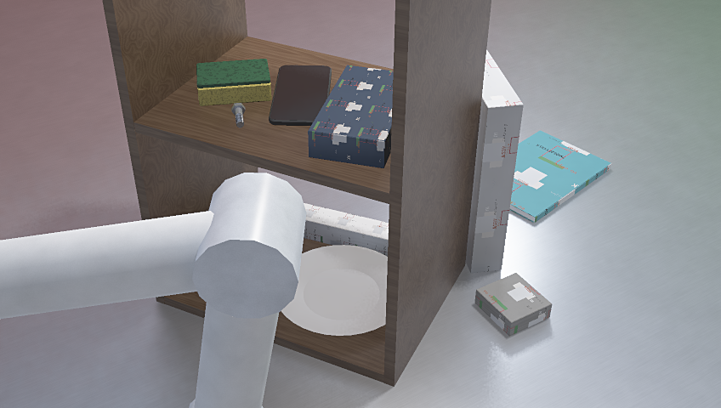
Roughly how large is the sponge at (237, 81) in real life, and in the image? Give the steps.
True size ≈ 9.4 cm
Endpoints: (197, 84), (269, 79)
Size in the image = √((269 - 197)² + (84 - 79)²) = 72 px
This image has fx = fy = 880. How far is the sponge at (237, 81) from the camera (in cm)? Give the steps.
Distance from the camera = focal length · true size / size in the image = 880 · 9.4 / 72 = 114.9 cm
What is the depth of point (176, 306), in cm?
130.7
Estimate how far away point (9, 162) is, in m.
1.621
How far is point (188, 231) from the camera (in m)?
0.716
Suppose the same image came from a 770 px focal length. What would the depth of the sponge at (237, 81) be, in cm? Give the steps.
Distance from the camera = focal length · true size / size in the image = 770 · 9.4 / 72 = 100.5 cm
